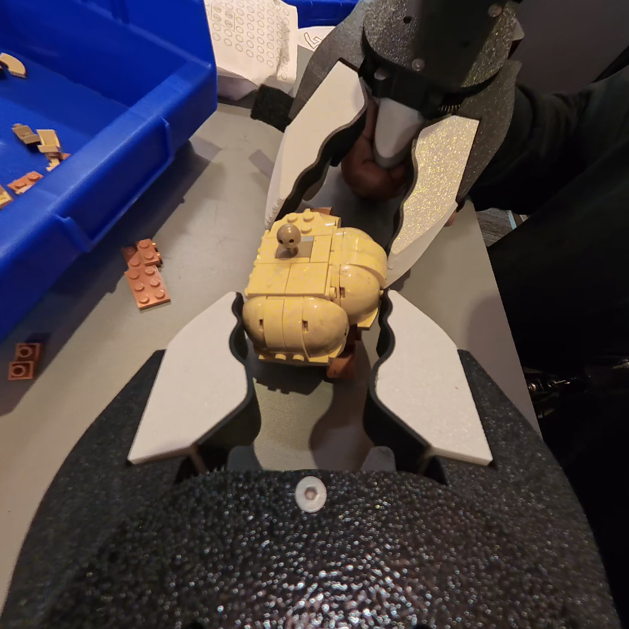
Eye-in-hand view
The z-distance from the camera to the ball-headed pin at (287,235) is 4.3 in.
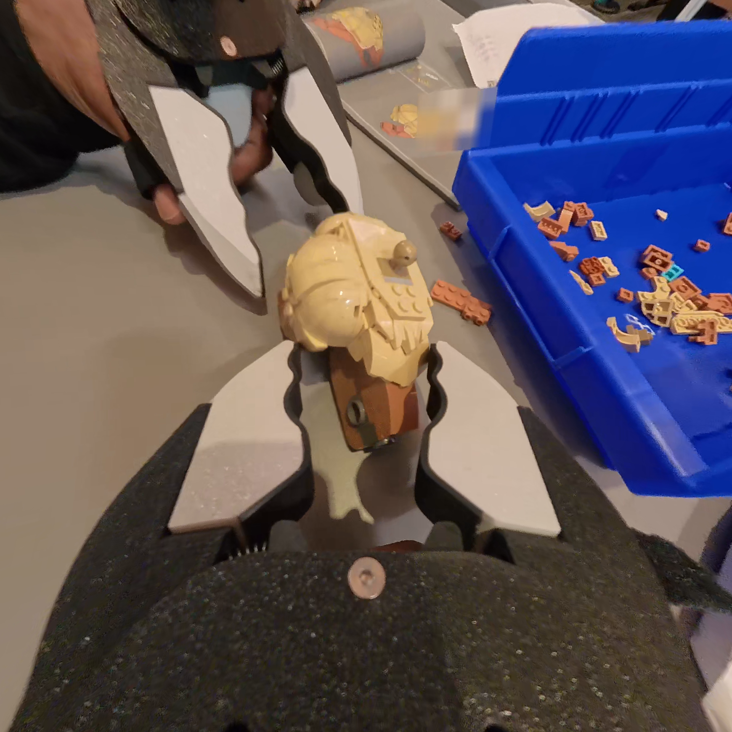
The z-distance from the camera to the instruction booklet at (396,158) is 10.2 in.
